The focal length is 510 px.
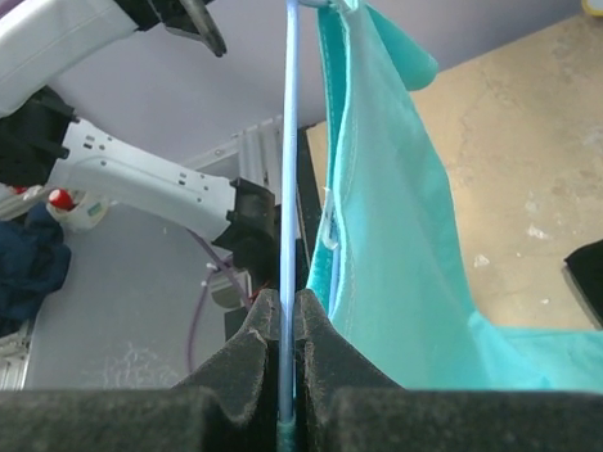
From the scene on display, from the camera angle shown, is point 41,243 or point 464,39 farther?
point 41,243

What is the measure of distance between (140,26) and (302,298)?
0.315 metres

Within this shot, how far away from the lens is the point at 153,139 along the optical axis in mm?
886

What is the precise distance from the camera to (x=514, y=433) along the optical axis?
1.27 inches

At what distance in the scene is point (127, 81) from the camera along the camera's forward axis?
2.577 ft

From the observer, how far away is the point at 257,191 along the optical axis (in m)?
0.622

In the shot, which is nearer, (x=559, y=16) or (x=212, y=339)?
(x=212, y=339)

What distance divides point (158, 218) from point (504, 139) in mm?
564

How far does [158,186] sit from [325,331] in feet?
1.498

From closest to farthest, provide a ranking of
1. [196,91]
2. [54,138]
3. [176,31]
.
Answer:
1. [176,31]
2. [54,138]
3. [196,91]

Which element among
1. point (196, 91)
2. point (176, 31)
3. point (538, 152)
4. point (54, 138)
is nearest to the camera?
point (176, 31)

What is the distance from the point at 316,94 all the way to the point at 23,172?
1.657 feet

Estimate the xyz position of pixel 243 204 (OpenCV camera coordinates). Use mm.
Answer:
(-69, -25, 601)

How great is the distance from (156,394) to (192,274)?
0.757m

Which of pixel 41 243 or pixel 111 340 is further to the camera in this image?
pixel 41 243

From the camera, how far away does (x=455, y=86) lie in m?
0.767

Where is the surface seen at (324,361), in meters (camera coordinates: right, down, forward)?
(0.004, 0.024, 0.089)

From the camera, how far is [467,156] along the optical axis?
0.689 meters

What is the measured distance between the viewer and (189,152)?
0.922m

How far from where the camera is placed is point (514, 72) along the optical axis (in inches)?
28.88

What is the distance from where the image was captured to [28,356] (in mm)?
830

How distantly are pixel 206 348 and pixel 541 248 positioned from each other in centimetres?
44.3

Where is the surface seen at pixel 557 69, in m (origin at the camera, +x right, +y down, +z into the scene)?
(0.353, -0.215, 0.704)
